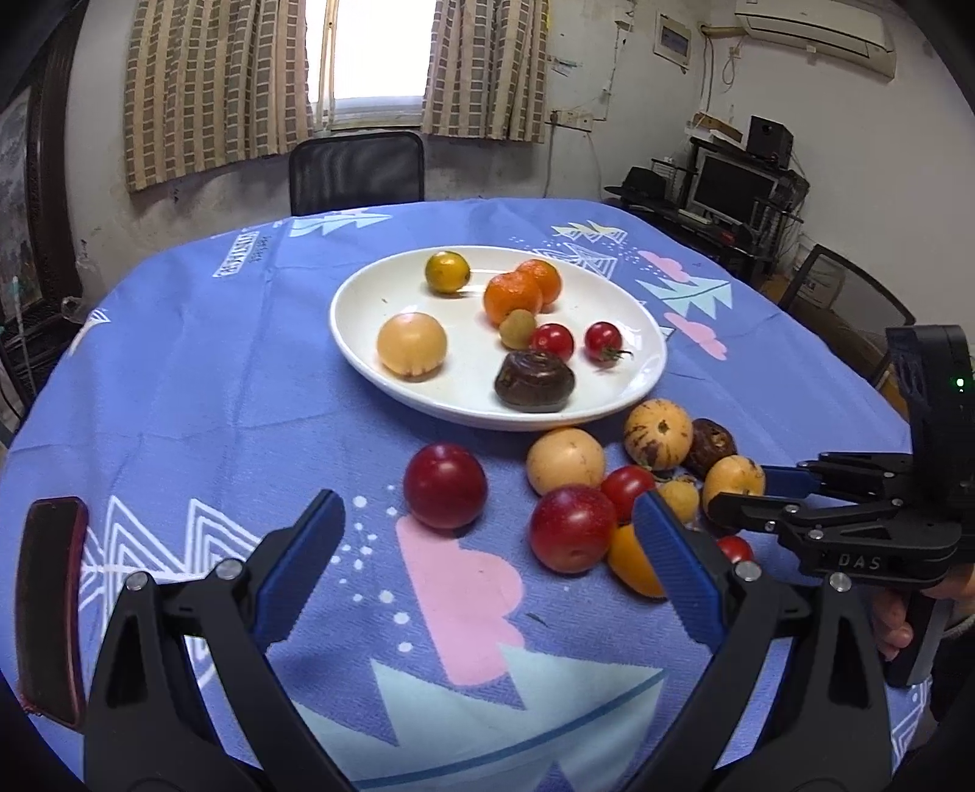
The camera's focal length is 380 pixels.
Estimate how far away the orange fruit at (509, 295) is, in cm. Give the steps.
Actual size: about 4.6 cm
Opposite edges: (483, 304), (538, 287)
Size in pixels = sqrt((538 - 483)^2 + (304 - 287)^2) = 58 px
Distance = focal length * actual size / size in pixels = 380 * 4.6 / 58 = 30.1 cm
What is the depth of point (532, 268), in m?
0.311
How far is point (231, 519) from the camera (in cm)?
15.0
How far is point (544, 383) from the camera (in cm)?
21.4
